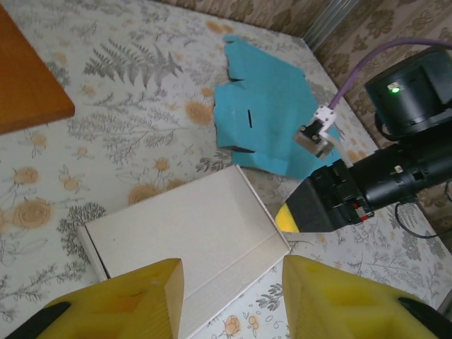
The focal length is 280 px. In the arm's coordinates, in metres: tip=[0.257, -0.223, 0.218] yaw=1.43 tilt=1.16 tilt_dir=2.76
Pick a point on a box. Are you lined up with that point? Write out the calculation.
Box: at (212, 222)
Going straight down, the gripper lands at: (117, 334)
Gap right in the image ~ 0.070 m
Gap up in the image ~ 0.107 m
Image right, in the arm's axes = (cos(yaw), sin(yaw)) = (cos(1.43), sin(1.43)) = (0.140, 0.990)
Image up, in the arm's axes = (-sin(yaw), cos(yaw)) = (-0.990, 0.140)
Move = gap right * image right + gap up * image up = 0.070 * (0.140, 0.990) + 0.107 * (-0.990, 0.140) = (-0.096, 0.084) m
Target = tip + move = (0.257, -0.223) + (-0.096, 0.084) = (0.161, -0.139) m
Length of the move = sqrt((-0.096)**2 + 0.084**2) = 0.128 m
Lined up (within 0.02 m)? 0.128 >= 0.02, so no
